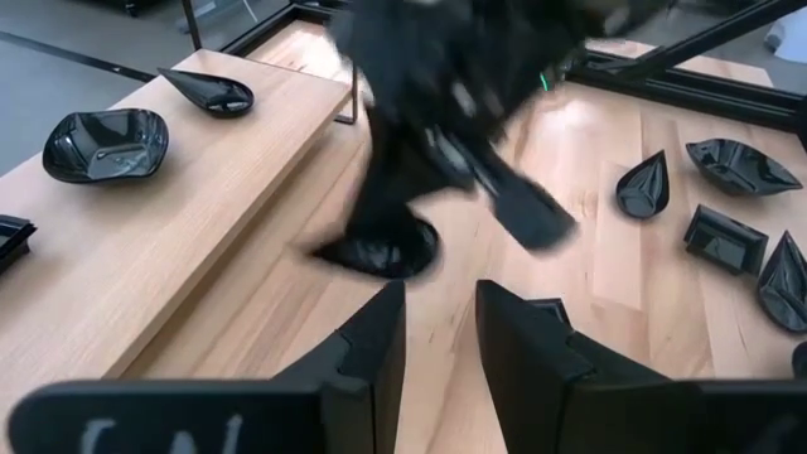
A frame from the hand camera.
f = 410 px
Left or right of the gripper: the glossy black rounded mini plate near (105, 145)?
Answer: left
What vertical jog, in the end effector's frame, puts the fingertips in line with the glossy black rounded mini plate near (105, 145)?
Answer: up 0.9 cm
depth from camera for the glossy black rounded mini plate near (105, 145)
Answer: 32.5 cm
